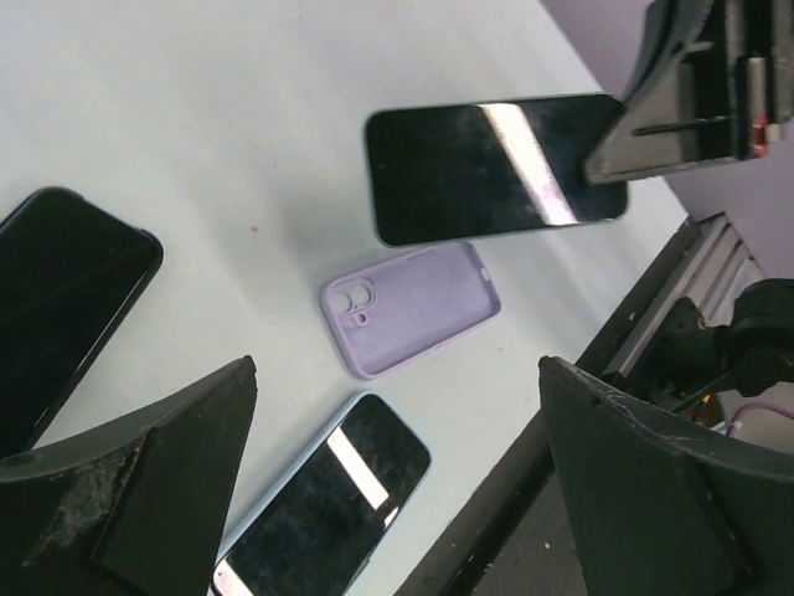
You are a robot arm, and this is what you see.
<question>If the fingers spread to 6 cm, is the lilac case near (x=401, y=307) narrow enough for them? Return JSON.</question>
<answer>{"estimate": false}</answer>
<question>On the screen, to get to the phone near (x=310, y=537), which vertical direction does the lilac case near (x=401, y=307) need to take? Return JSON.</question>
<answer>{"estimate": "down"}</answer>
